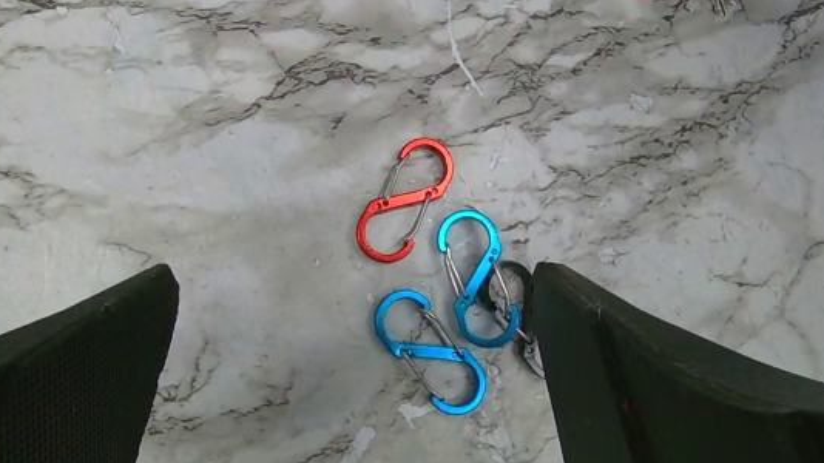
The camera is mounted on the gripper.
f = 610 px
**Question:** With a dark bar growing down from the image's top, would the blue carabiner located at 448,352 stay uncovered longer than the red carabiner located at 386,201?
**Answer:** yes

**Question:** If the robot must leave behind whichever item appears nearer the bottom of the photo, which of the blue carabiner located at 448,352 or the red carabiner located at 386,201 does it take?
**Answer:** the red carabiner

